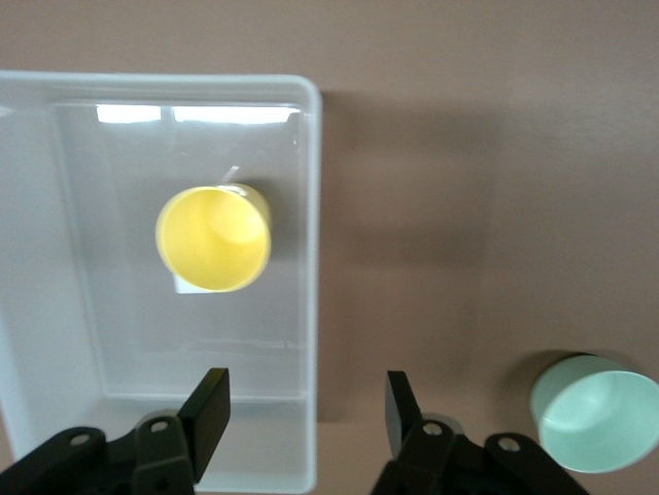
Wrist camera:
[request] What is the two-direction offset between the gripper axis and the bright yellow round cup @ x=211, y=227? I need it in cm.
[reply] Left: 9.7 cm, up: 6.7 cm
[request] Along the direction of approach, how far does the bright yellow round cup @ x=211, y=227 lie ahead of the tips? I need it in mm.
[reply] Approximately 193 mm
